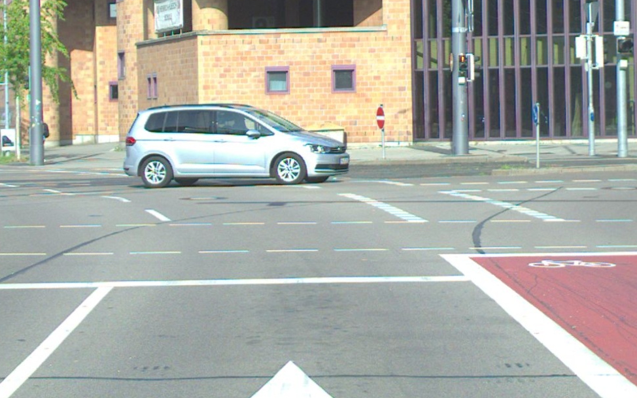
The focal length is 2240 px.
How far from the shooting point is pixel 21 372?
1260cm

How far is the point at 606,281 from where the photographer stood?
61.1ft

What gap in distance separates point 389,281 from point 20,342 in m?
5.19

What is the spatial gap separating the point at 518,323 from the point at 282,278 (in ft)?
13.8

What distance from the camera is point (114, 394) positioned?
11.8 metres

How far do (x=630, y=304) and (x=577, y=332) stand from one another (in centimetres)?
202

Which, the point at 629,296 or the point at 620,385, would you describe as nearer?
the point at 620,385

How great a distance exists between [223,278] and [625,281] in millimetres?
3459

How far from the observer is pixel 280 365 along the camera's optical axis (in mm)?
12934

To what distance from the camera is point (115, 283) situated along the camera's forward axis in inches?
737

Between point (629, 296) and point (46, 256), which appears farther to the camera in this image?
point (46, 256)

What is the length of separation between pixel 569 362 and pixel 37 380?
309 cm

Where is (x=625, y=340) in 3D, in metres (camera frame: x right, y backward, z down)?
(1.94, -14.15, 0.89)

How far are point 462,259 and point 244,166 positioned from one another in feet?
73.7

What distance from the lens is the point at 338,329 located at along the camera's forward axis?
15.1 meters

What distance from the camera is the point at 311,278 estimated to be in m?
19.2

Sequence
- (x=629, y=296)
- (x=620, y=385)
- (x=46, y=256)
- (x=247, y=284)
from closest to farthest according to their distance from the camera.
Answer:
(x=620, y=385)
(x=629, y=296)
(x=247, y=284)
(x=46, y=256)

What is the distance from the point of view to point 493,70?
73208 millimetres

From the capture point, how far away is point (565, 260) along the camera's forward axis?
21.3m

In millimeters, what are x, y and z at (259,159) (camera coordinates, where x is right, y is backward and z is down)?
(-1159, -43846, -779)

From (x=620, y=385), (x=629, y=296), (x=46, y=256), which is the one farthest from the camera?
(x=46, y=256)

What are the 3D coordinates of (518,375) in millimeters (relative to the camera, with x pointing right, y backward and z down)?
(1108, -12418, 971)
